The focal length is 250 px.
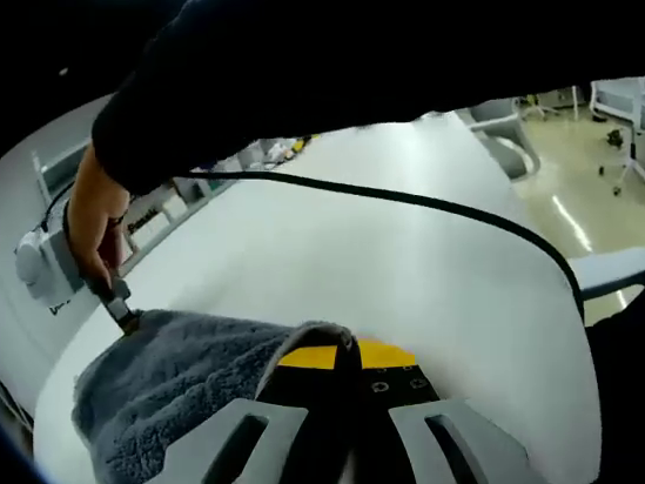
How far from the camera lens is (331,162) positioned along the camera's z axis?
588 mm

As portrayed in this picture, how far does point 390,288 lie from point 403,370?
8.2cm

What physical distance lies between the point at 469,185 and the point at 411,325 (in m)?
0.169

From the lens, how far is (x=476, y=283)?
12.3 cm

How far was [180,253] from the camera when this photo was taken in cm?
56.2

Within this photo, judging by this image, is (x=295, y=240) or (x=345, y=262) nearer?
(x=345, y=262)

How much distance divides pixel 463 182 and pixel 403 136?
34.1 cm

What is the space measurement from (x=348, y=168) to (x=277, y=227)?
0.199m

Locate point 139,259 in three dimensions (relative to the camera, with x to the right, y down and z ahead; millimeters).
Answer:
(-1740, 180, 1881)

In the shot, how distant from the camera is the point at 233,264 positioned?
1.050 ft

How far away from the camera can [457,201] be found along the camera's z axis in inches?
7.92

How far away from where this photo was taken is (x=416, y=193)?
252 millimetres

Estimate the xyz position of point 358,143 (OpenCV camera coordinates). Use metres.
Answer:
(0.101, -0.280, 0.667)

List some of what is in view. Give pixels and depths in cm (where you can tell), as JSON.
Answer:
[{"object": "dark sleeve", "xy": [376, 45]}, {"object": "black cable", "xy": [434, 203]}, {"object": "white table", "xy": [376, 268], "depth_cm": 18.1}, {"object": "grey fluffy towel", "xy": [165, 380]}]

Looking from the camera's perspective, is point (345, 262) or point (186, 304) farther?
point (186, 304)

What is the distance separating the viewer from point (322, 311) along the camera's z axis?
0.169 m

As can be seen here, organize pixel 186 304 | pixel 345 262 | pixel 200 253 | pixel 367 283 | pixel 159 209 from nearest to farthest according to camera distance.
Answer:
1. pixel 367 283
2. pixel 345 262
3. pixel 186 304
4. pixel 200 253
5. pixel 159 209

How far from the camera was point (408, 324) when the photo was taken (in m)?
0.127
